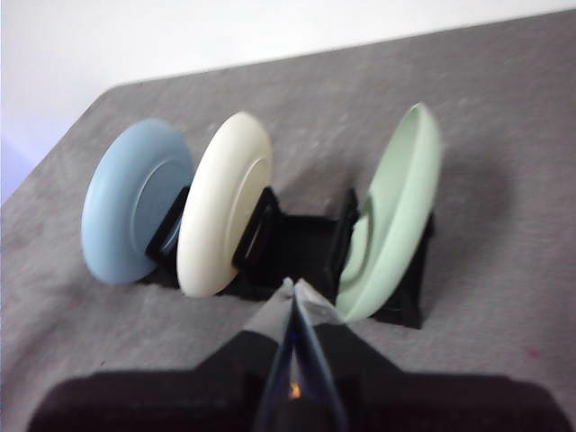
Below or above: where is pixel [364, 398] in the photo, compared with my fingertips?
Below
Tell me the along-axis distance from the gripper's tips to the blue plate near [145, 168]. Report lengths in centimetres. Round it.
Roughly 30 centimetres
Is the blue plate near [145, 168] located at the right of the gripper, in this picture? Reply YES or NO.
NO
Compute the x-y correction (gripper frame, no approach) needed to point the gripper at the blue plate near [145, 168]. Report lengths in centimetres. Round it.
Left by 16 centimetres, down by 4 centimetres
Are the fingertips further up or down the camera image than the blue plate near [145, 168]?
Down
